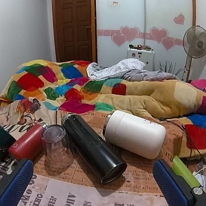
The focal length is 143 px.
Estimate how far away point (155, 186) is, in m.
0.258
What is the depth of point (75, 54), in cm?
264.4
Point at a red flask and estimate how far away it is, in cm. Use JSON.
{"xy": [27, 143], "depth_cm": 30.7}
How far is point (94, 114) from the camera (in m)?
0.575
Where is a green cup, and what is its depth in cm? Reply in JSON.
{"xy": [2, 137], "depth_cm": 32.1}
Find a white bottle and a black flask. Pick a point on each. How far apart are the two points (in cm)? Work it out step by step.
White bottle: pixel (135, 134), depth ≈ 29.2 cm
Black flask: pixel (94, 148), depth ≈ 28.2 cm
Offset across the image ≈ 9.2 cm
Depth offset = 29.2 - 28.2 = 1.0 cm
Straight-line distance = sqrt(offset across the image^2 + depth offset^2) = sqrt(9.2^2 + 1.0^2) = 9.3 cm
